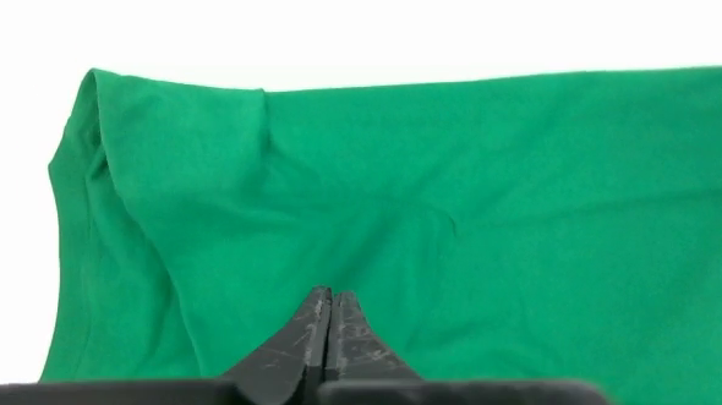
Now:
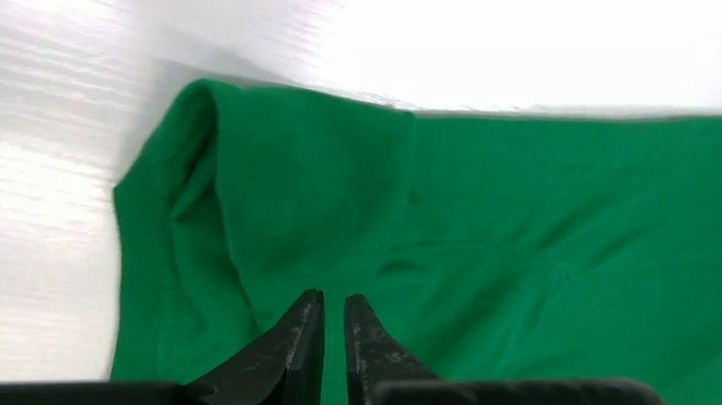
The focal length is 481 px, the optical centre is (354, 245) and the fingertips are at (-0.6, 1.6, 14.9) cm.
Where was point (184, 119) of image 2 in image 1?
[86, 100]
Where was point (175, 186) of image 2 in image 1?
[88, 153]
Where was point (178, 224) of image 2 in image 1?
[92, 184]
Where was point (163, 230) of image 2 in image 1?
[82, 190]
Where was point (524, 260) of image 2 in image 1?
[402, 207]
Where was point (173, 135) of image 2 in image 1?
[80, 113]
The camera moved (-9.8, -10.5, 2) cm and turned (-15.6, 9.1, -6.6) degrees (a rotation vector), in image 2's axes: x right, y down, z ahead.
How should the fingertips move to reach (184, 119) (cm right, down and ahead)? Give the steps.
Same point in image 1: (86, 100)
Lens distortion: small
With the camera's turn undone = (86, 100) rotated by (15.6, -9.1, 6.6) degrees = (-46, -136)
Parallax in y = -136 - 119 = -255 px
Pixels from centre = -136 - 245 = -381 px
Depth = (focal length * move down - pixels from centre * move ahead) / parallax = (481 * (-10.5) - (-381) * 2) / (-255) = (-5050.5 - (-762)) / (-255) = -4288.5 / (-255) = 16.8 cm
Right of the camera = (x - centre x) * depth / focal length = (184 - 354) * 16.8 / 481 = -5.9 cm
Down from the camera = (y - centre y) * depth / focal length = (119 - 245) * 16.8 / 481 = -4.4 cm
Offset = (right, down, depth) - fingertips = (-5.9, -4.4, 16.8) - (-0.6, 1.6, 14.9) = (-5.3, -6.0, 1.9) cm
Is that point where the fingertips would close? no
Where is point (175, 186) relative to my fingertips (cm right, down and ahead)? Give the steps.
Same point in image 1: (88, 153)
Lens distortion: small
With the camera's turn undone = (88, 153) rotated by (15.6, -9.1, 6.6) degrees = (-38, -59)
Parallax in y = -59 - 186 = -245 px
Pixels from centre = -59 - 245 = -304 px
Depth = (focal length * move down - pixels from centre * move ahead) / parallax = (481 * (-10.5) - (-304) * 2) / (-245) = (-5050.5 - (-608)) / (-245) = -4442.5 / (-245) = 18.1 cm
Right of the camera = (x - centre x) * depth / focal length = (175 - 354) * 18.1 / 481 = -6.7 cm
Down from the camera = (y - centre y) * depth / focal length = (186 - 245) * 18.1 / 481 = -2.2 cm
Offset = (right, down, depth) - fingertips = (-6.7, -2.2, 18.1) - (-0.6, 1.6, 14.9) = (-6.1, -3.8, 3.2) cm
Is that point where the fingertips would close? no
